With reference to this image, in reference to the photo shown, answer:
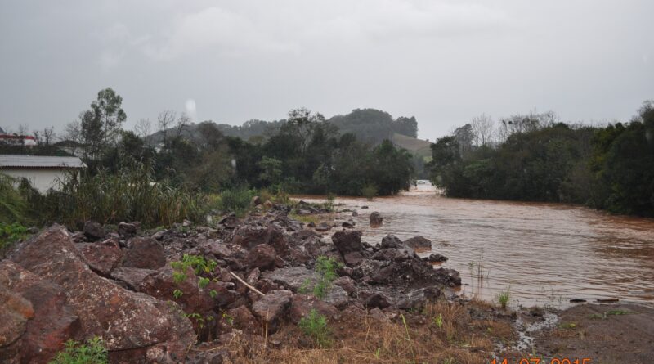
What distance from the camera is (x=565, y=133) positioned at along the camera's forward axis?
136 feet

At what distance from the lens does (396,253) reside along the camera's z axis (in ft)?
28.7

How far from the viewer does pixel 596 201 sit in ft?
94.4

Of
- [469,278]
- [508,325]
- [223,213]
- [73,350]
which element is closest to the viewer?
[73,350]

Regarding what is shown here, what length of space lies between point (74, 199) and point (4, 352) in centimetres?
927

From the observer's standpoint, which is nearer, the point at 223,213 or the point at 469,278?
the point at 469,278

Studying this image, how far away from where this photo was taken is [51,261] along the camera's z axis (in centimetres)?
448

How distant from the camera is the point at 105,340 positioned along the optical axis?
12.9 feet

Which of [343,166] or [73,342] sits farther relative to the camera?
[343,166]

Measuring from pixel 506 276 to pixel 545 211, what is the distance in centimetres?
2084

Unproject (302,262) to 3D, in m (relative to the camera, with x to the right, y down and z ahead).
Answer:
(-0.41, 1.35, 8.24)

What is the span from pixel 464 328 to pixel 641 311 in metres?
2.99

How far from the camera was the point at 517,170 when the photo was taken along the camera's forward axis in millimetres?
39688

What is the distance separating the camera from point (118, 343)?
3951mm

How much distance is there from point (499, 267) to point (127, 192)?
9.16 meters

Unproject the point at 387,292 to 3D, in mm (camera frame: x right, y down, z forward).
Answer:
(910, 1649, 7324)

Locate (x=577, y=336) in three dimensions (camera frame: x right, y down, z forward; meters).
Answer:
(2.77, 1.71, 5.41)

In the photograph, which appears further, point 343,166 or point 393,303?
point 343,166

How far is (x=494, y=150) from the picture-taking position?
44.0m

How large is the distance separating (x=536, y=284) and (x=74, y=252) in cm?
737

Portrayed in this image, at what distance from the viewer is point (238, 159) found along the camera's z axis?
154ft

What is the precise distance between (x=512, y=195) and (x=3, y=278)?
4020cm

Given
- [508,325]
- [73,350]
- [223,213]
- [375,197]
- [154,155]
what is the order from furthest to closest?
[375,197], [154,155], [223,213], [508,325], [73,350]
